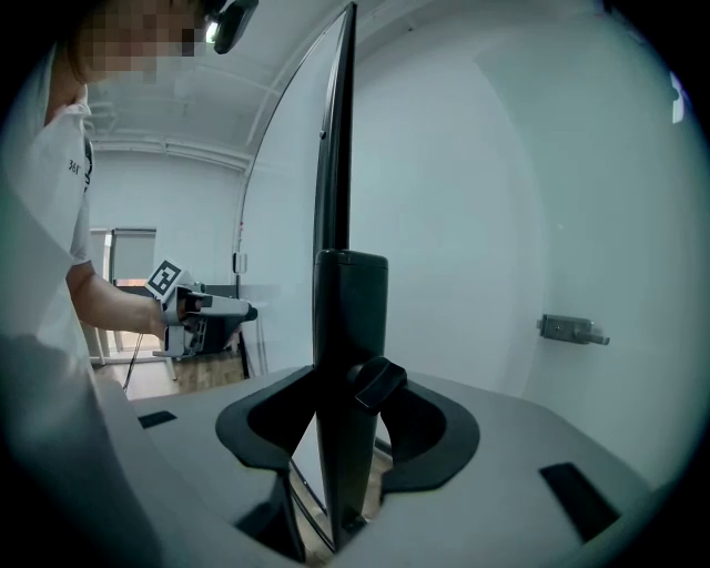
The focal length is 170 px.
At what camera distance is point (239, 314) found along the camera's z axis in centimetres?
22.5

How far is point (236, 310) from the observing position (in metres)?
0.22

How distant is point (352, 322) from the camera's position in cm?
7.6

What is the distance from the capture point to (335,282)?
75mm

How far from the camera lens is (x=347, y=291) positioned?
0.247 feet

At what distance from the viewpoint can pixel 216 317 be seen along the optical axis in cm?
22.1
